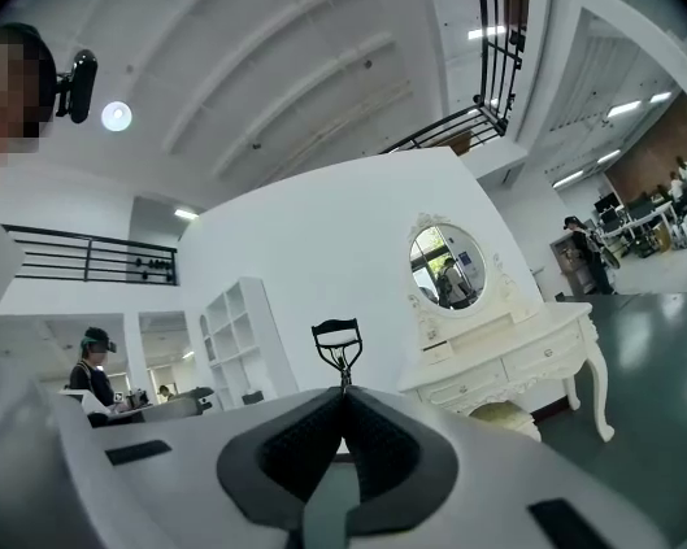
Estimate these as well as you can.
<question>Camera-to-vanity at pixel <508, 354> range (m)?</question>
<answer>0.63</answer>
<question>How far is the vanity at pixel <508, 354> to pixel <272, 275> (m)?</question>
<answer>1.86</answer>
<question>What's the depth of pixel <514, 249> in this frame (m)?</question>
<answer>0.98</answer>
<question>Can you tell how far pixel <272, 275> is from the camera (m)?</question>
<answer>1.84</answer>
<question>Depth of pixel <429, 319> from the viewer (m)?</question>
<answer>1.17</answer>
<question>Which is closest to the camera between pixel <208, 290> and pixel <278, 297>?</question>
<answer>pixel <278, 297></answer>
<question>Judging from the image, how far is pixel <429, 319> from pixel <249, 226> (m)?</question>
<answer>2.03</answer>
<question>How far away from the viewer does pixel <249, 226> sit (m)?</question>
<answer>2.09</answer>
